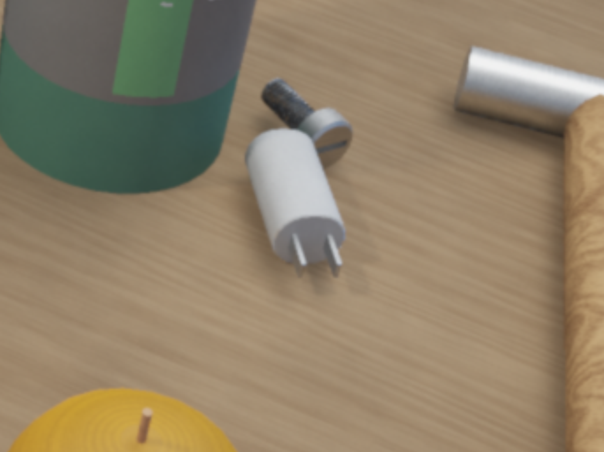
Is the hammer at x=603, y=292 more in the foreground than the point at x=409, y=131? yes
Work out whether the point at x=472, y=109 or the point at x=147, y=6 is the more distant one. the point at x=472, y=109
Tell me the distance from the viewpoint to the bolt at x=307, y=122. approx. 598 mm
